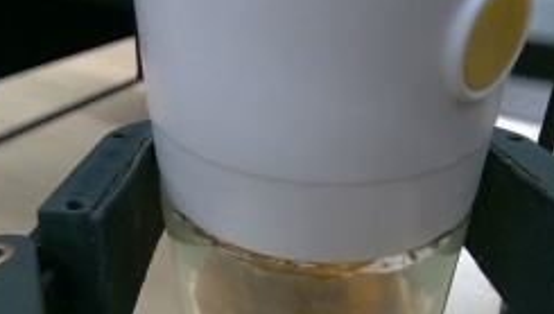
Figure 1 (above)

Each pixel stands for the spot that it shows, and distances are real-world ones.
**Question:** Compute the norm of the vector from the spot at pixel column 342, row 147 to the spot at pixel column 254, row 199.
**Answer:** The segment joining the spot at pixel column 342, row 147 and the spot at pixel column 254, row 199 has a length of 0.6 inches.

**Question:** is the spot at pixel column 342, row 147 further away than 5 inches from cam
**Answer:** no

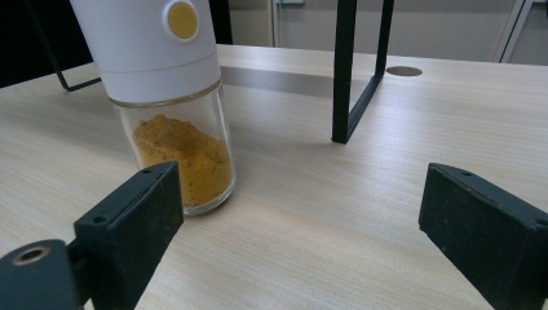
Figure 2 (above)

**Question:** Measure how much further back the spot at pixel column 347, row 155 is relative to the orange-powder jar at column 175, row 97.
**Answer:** The extra depth of the spot at pixel column 347, row 155 over the orange-powder jar at column 175, row 97 is 4.5 inches.

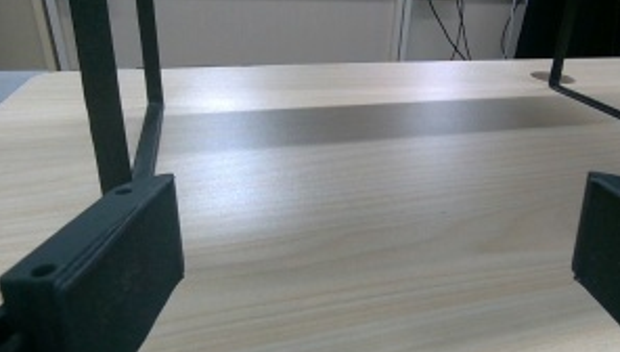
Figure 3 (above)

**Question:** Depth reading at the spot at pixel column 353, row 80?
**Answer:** The photo places the spot at pixel column 353, row 80 at a depth of 16.2 inches.

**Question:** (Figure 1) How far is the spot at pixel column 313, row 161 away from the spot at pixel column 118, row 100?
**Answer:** The distance separating the spot at pixel column 313, row 161 and the spot at pixel column 118, row 100 is roughly 16.1 inches.

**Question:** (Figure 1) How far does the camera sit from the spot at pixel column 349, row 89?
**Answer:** In camera coordinates, the spot at pixel column 349, row 89 has a depth of 2.4 inches.

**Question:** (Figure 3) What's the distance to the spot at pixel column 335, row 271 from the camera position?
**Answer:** Along the camera's viewing axis, the spot at pixel column 335, row 271 is 6.8 inches out.

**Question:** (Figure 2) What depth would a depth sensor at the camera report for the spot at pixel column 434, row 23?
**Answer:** From the lens, the spot at pixel column 434, row 23 is about 44.2 inches away.

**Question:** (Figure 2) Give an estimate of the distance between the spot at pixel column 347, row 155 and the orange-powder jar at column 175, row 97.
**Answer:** The distance of the spot at pixel column 347, row 155 from the orange-powder jar at column 175, row 97 is about 7.1 inches.

